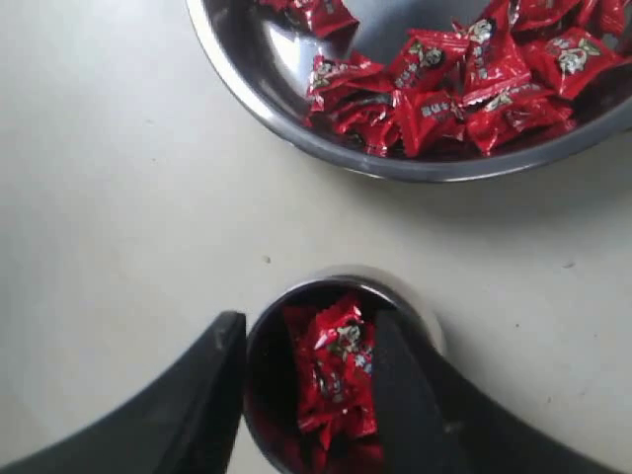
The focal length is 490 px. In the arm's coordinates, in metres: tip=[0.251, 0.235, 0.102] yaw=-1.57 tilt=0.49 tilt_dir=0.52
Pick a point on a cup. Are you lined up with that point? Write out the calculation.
Cup: at (346, 279)
Going straight down, the gripper lands at: (344, 320)
Offset right in the picture: about 0.001 m
Offset up in the picture: about 0.014 m
Picture right, in the arm's axes = (cos(yaw), sin(yaw)) = (cos(-1.57), sin(-1.57)) = (0.001, -1.000)
Picture up, in the arm's axes = (-sin(yaw), cos(yaw)) = (1.000, 0.001)
Move = offset right * picture right + offset up * picture up = 0.001 * (0.001, -1.000) + 0.014 * (1.000, 0.001) = (0.014, -0.001) m
New position = tip + move = (0.251, 0.235) + (0.014, -0.001) = (0.265, 0.234) m
Distance to move = sqrt(0.014^2 + (-0.001)^2) = 0.014 m
Lined up (within 0.02 m)? 0.014 < 0.02, so yes
